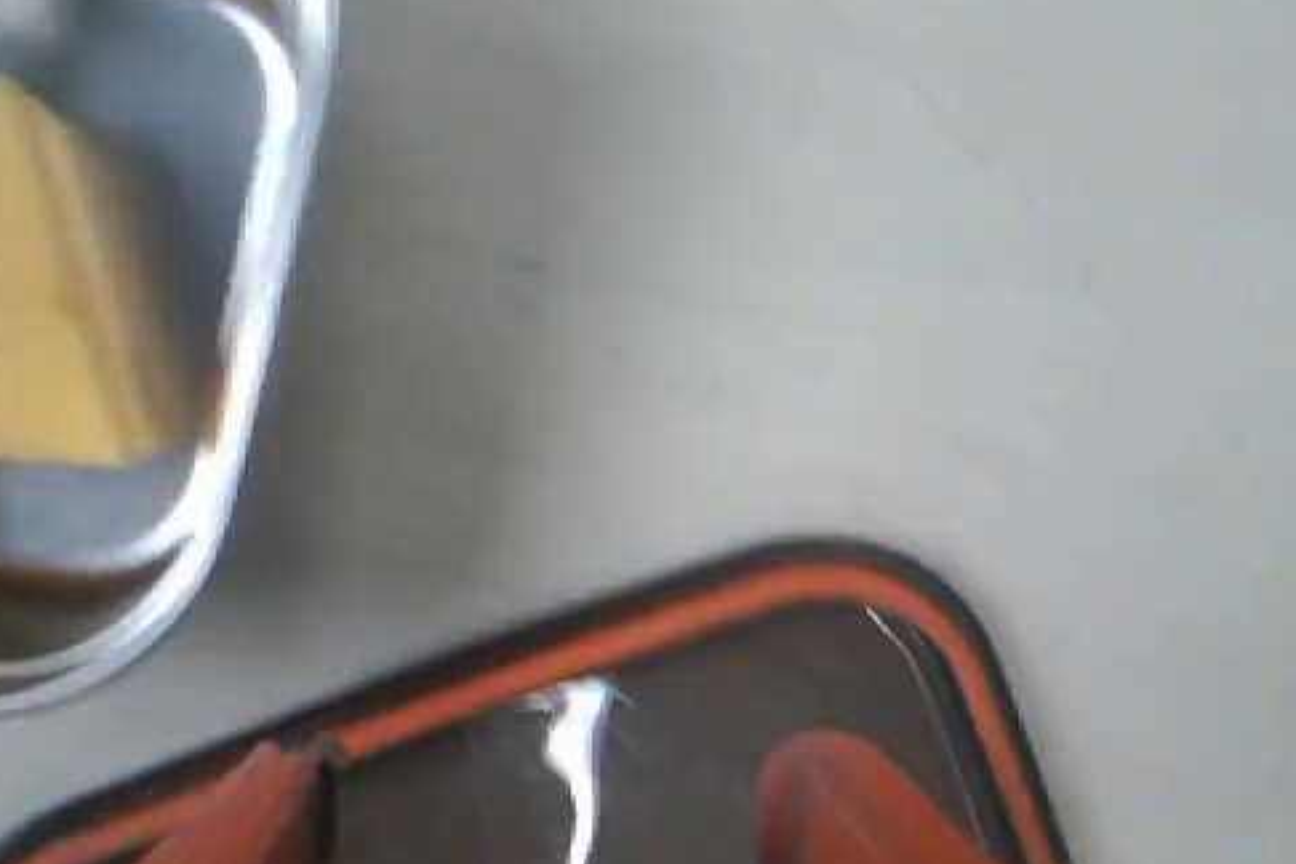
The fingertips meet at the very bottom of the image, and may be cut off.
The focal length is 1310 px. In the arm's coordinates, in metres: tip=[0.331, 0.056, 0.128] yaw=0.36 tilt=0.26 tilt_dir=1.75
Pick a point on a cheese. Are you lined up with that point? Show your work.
Cheese: pixel (6, 340)
Where the gripper would land: (524, 564)
Gap right in the picture: about -0.089 m
Gap up in the picture: about 0.043 m
Picture right, in the arm's axes = (cos(yaw), sin(yaw)) = (cos(0.36), sin(0.36)) = (0.936, 0.352)
Picture up, in the arm's axes = (-sin(yaw), cos(yaw)) = (-0.352, 0.936)
Move = gap right * picture right + gap up * picture up = -0.089 * (0.936, 0.352) + 0.043 * (-0.352, 0.936) = (-0.098, 0.009) m
Goal = tip + move = (0.331, 0.056) + (-0.098, 0.009) = (0.233, 0.065) m
Distance to move = sqrt((-0.098)^2 + 0.009^2) = 0.098 m
Lined up (within 0.02 m)? 0.098 >= 0.02, so no
